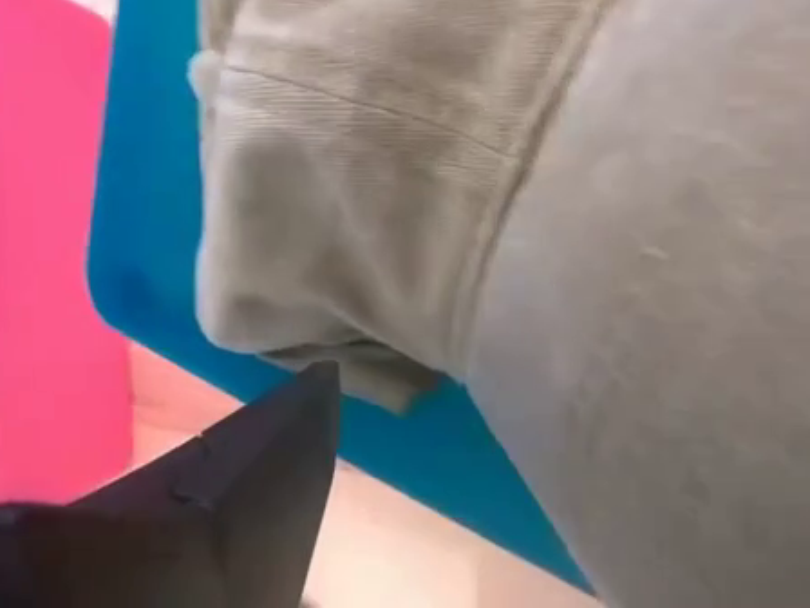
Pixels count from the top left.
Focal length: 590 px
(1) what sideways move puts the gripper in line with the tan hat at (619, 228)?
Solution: right by 0.7 inches
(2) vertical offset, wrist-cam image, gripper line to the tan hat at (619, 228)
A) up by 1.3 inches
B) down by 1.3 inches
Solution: A
